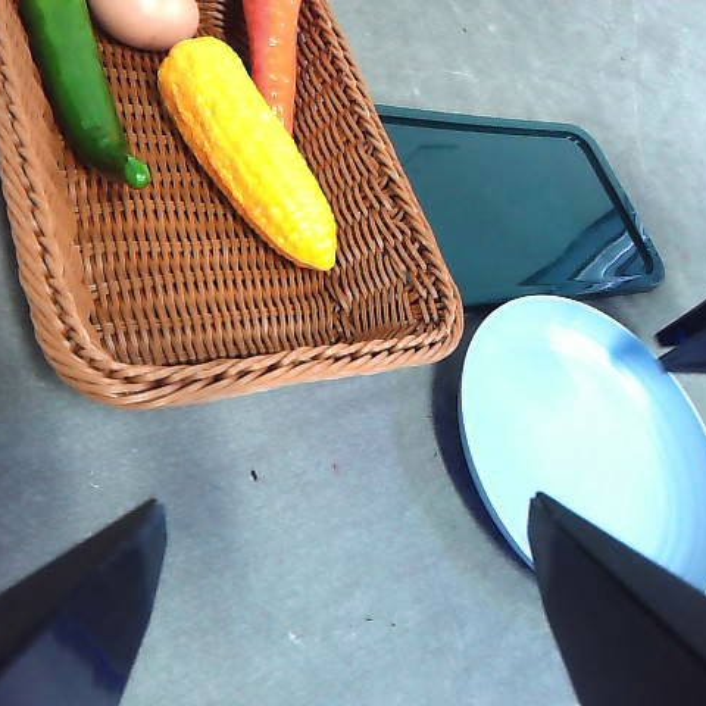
Prompt: Along the direction of approach, how far does the flat black tray at [515, 200] lie ahead of the tips?
Response: 409 millimetres

Prompt: Relative to the gripper's current aim, how far over and up or down is the flat black tray at [515, 200]?
Response: 124 millimetres right; 2 millimetres up

